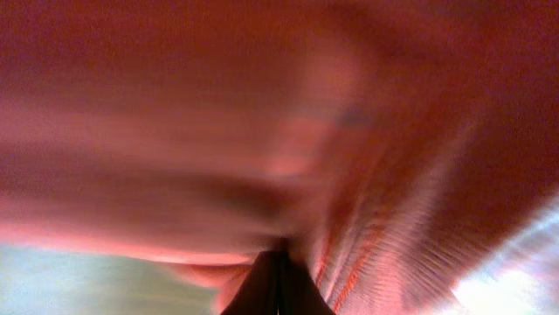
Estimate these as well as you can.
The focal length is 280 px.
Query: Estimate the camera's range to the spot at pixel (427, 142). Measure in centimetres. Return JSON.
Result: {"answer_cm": 10.8}
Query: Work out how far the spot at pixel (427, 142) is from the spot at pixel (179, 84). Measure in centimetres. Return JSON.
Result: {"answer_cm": 9.2}
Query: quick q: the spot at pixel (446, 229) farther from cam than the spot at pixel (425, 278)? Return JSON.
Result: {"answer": false}
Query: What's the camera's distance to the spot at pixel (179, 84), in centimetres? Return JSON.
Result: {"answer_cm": 8.8}
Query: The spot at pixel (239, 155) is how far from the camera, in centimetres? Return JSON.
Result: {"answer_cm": 10.5}
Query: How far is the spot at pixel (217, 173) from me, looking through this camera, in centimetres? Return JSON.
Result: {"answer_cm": 11.0}
